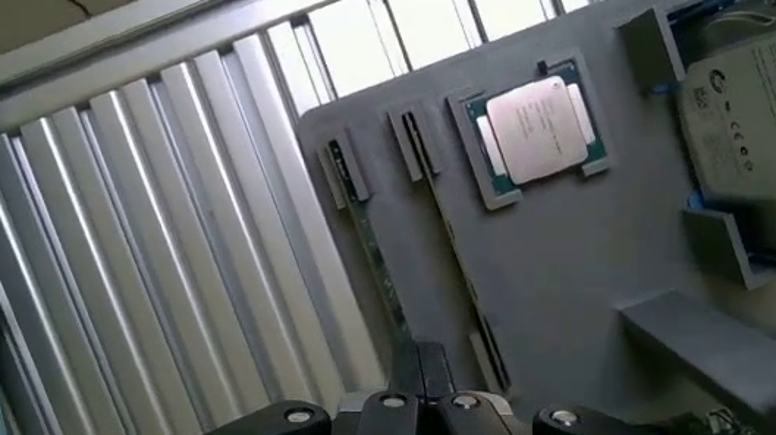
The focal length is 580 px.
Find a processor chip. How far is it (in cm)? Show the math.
Position in the image: (534, 119)
Edge pixels: (524, 85), (558, 171)
Span in the image = √((558 - 524)² + (171 - 85)²) = 92 px
Physical span ≈ 4.2 cm
Distance from the camera = focal length · physical span / span in the image = 580 · 4.2 / 92 = 26.5 cm
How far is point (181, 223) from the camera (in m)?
0.302
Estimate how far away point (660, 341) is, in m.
0.234
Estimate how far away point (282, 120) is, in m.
0.294
